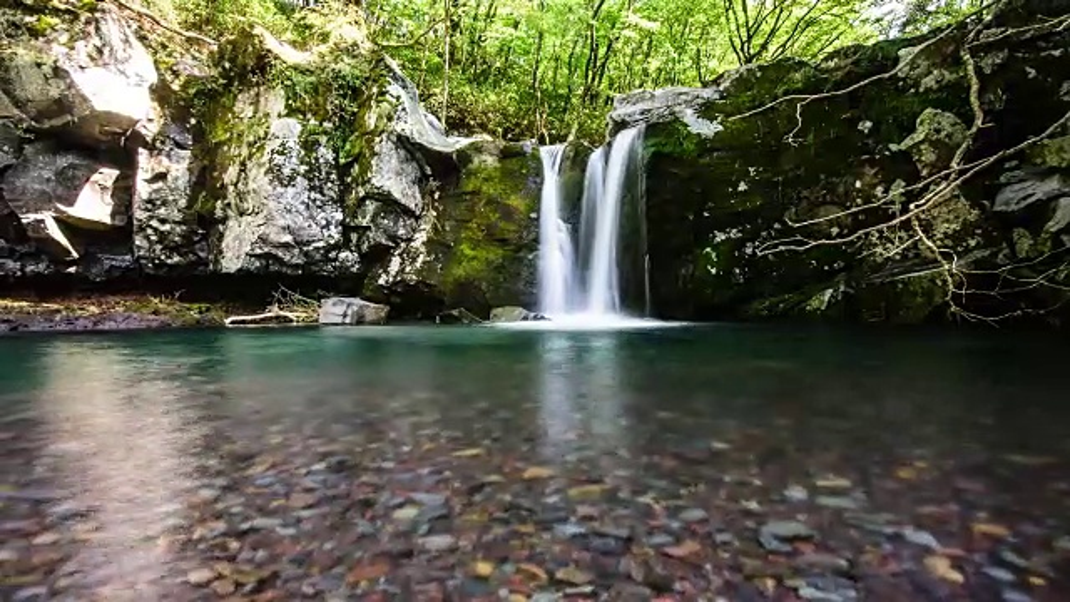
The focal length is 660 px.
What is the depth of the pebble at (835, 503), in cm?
224.4
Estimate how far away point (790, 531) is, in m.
2.010
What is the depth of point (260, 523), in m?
2.084
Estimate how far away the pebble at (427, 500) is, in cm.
232.4
